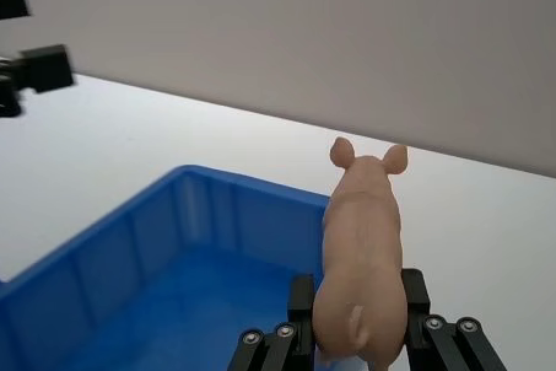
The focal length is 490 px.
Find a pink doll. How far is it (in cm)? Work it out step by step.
Location: (363, 263)
Edges: (323, 259), (401, 267)
Apparent size = √((401 - 323)² + (267 - 259)²) = 78 px
Physical size ≈ 2.5 cm
Depth = focal length × physical size / apparent size = 490 × 2.5 / 78 = 15.7 cm
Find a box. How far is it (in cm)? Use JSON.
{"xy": [138, 226], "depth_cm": 34.0}
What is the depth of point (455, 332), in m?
0.140
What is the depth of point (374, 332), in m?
0.143
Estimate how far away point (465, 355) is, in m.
0.133
